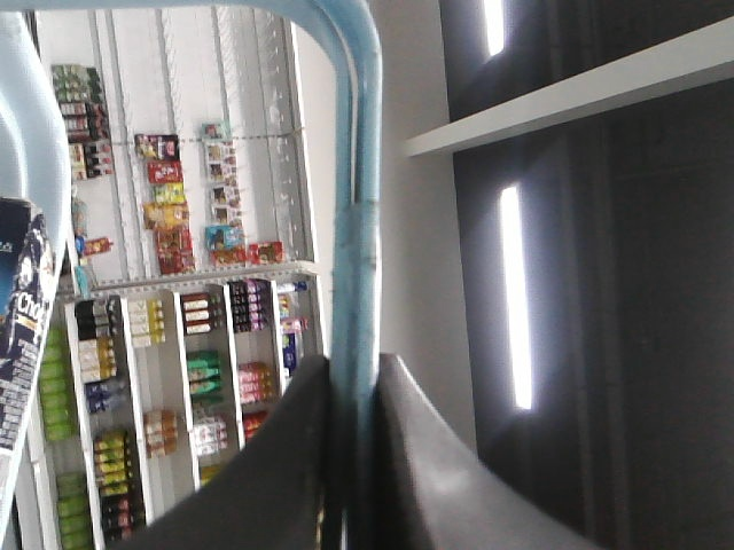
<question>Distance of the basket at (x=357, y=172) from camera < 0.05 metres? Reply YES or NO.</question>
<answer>NO.</answer>
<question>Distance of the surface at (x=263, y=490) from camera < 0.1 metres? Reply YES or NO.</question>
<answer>YES.</answer>
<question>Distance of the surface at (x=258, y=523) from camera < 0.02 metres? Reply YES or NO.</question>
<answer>NO.</answer>
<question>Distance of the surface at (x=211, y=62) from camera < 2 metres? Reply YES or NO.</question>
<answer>NO.</answer>
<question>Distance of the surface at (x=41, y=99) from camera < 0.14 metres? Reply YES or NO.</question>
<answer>NO.</answer>
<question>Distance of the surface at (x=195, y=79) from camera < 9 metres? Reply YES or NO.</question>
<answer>YES.</answer>
